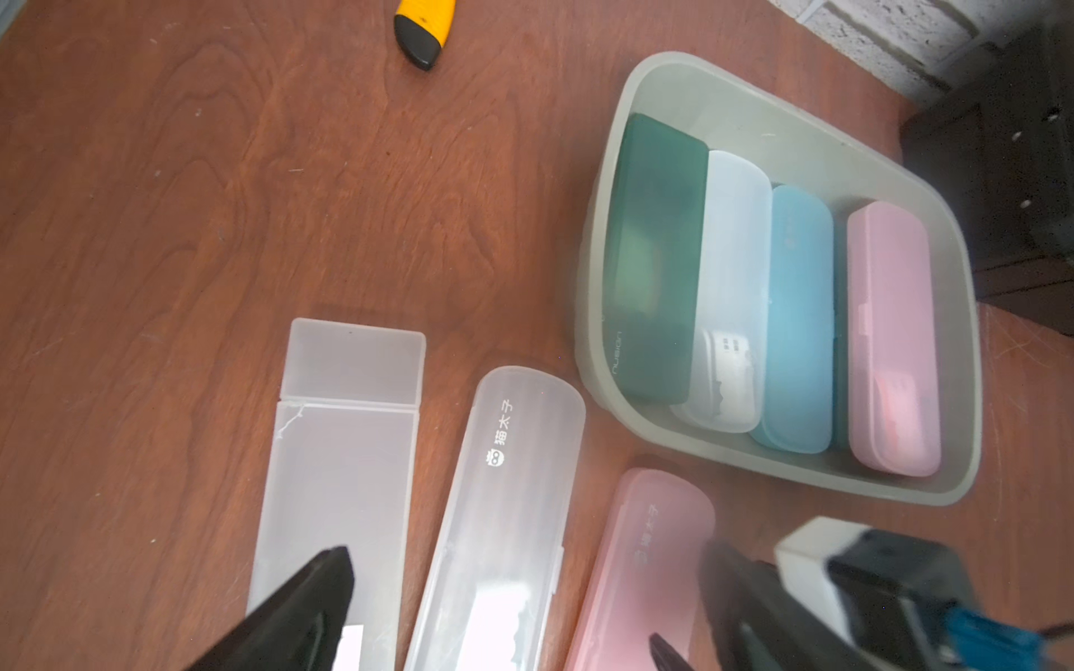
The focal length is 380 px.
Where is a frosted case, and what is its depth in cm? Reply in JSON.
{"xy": [494, 574], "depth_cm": 22.6}
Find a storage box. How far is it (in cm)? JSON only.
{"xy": [677, 87], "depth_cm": 27.9}
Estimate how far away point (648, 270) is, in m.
0.269
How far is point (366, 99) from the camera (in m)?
0.259
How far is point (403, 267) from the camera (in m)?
0.249
